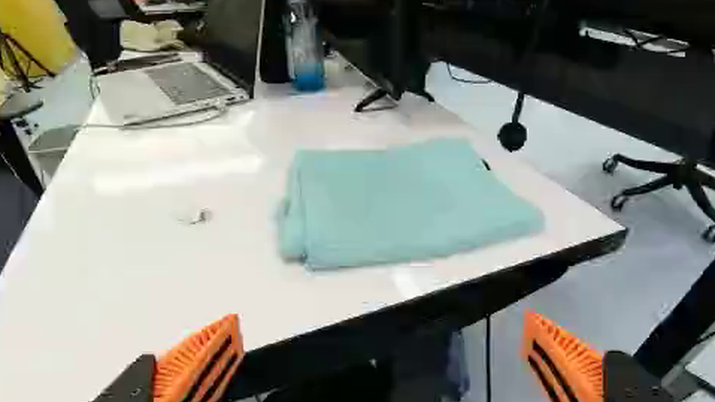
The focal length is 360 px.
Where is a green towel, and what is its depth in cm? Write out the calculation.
Location: (400, 202)
Endpoints: (276, 213), (513, 192)
Apparent size = sqrt((513 - 276)**2 + (213 - 192)**2) = 238 px
True size ~ 26.9 cm
Distance = focal length * true size / apparent size = 360 * 26.9 / 238 = 40.7 cm
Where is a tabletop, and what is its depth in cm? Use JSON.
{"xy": [64, 319], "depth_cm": 27.4}
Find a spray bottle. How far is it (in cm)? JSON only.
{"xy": [303, 42], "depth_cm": 67.8}
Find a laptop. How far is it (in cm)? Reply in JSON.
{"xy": [184, 82], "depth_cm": 72.0}
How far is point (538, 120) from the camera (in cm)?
255.5
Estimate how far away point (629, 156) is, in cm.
211.3
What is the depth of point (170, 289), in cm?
30.2
